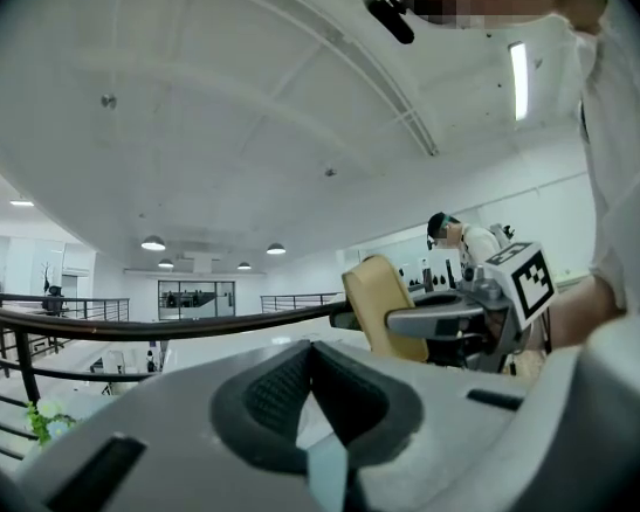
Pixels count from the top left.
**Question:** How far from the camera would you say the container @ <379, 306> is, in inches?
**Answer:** 7.8 in

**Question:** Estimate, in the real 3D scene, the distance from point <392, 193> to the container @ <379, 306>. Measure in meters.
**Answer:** 4.083 m

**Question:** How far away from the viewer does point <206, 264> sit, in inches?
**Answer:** 211.2 in

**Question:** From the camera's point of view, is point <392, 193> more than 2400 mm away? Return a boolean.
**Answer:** true

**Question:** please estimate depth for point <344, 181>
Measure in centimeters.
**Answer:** 406.2 cm

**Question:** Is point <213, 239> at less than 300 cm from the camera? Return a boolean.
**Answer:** false

